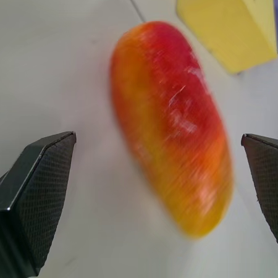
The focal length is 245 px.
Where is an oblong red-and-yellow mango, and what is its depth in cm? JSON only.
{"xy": [178, 123], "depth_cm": 11.6}
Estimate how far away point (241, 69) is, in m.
0.273
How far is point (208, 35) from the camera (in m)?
0.235
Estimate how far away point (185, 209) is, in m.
0.124
